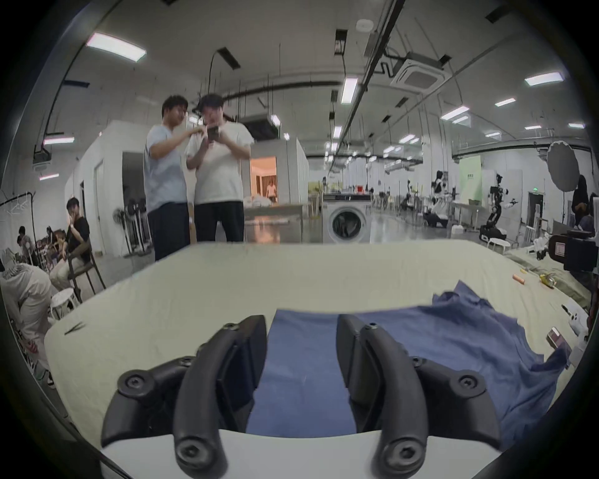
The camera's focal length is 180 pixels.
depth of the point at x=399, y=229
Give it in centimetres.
About 389.3 cm.
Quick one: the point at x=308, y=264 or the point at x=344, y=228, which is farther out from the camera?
The point at x=344, y=228.
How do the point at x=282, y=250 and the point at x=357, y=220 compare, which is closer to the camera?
The point at x=282, y=250.
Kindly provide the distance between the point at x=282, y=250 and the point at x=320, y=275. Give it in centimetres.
About 35.0 cm.
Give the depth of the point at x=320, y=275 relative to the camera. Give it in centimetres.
About 61.8 cm.
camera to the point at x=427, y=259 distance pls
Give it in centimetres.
About 67.1 cm.
